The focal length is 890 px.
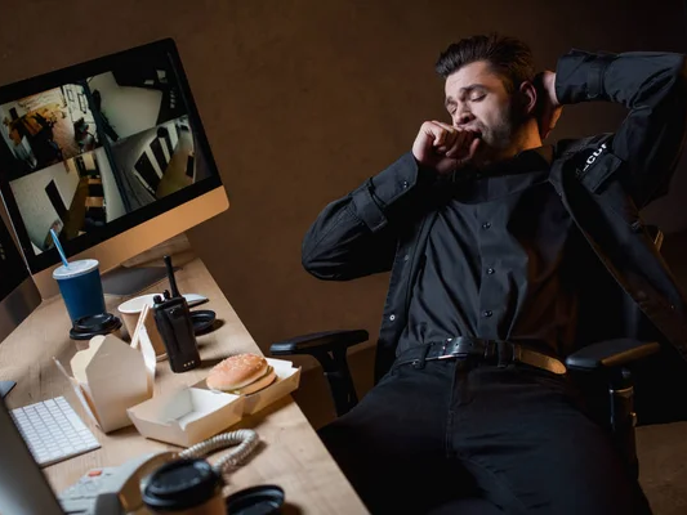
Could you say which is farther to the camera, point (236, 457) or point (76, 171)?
point (76, 171)

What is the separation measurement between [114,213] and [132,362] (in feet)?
2.75

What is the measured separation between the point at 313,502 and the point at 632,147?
4.10 feet

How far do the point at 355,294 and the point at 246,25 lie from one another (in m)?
1.19

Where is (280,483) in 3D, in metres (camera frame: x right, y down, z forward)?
(-0.09, 0.34, 1.32)

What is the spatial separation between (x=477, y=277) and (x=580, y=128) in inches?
85.7

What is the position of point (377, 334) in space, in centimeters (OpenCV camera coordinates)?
(14, 33, 382)

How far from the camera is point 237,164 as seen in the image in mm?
3445

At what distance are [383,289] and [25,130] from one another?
6.45ft

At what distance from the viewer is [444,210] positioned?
2240 millimetres

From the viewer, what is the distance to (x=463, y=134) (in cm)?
225

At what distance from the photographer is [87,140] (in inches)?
90.2

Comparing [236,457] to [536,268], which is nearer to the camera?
[236,457]

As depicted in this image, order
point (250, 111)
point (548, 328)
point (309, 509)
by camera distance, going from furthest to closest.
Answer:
point (250, 111) > point (548, 328) > point (309, 509)

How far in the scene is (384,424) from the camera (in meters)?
1.87

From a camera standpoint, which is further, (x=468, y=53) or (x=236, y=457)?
(x=468, y=53)

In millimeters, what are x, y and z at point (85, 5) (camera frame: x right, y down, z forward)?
(-898, -878, 3091)

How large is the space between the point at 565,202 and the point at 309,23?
1734 mm

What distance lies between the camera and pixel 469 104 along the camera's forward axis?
2.29 m

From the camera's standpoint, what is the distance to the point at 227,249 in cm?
350

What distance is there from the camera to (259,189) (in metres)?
3.51

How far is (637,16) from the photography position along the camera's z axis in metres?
4.02

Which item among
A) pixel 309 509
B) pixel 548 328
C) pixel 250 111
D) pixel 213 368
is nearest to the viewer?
pixel 309 509
